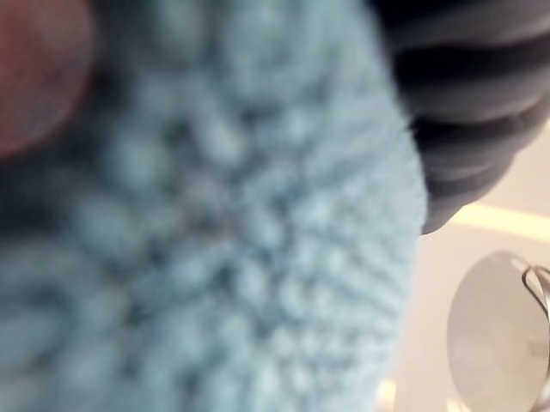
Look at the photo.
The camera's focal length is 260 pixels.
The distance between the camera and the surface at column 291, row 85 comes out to 1.5 in.
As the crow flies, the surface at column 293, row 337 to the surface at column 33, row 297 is 3.5 in.
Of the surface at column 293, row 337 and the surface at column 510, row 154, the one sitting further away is the surface at column 293, row 337.
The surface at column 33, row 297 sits 1.1 in from the camera.
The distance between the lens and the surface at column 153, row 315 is 1.5 in.
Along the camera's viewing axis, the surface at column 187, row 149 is 1.4 in out.
